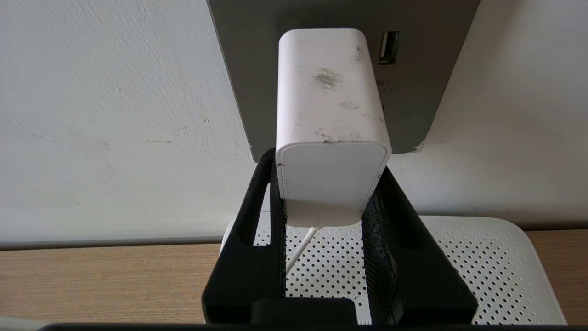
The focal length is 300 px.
From the camera's viewpoint, the farther of the point at [78, 290] and the wall socket @ [432, 68] is the point at [78, 290].
The range offset of the point at [437, 226] beyond the point at [517, 123] is 6.8 cm.
The point at [556, 137] lies at roughly 14.2 cm from the camera.
The segment joining the point at [437, 226] and the wall socket @ [432, 68] has a length of 12.7 cm.
Relative to the camera, the point at [490, 73] sits at a depth of 11.2 cm.
The distance between the camera and the point at [90, 292] comes out to 22.4 cm.
The distance between the lens and the point at [509, 186] is 17.4 cm.
Going straight from the point at [90, 292] to the point at [78, 290] covers 1.1 cm.
